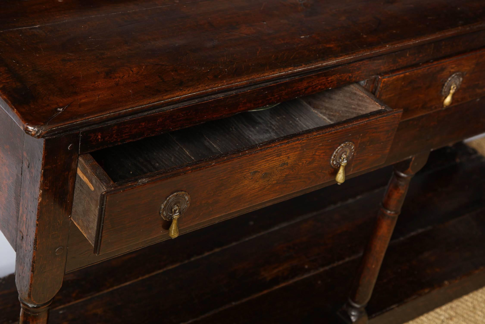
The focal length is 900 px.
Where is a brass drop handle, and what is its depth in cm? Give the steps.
Location: (174, 210)
Opposite edges: (168, 235), (179, 191)
Apparent span = √((179 - 168)² + (235 - 191)²) = 45 px
Real span ≈ 6.9 cm
Depth = focal length · real span / apparent span = 900 · 6.9 / 45 = 138.0 cm
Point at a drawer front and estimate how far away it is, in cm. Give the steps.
Location: (242, 181)
Opposite edges: (99, 225), (395, 130)
Apparent span = √((395 - 99)² + (225 - 130)²) = 311 px
Real span ≈ 49.7 cm
Depth = focal length · real span / apparent span = 900 · 49.7 / 311 = 143.8 cm
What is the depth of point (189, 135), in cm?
158.6
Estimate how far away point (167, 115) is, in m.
1.39
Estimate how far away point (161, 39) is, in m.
1.51
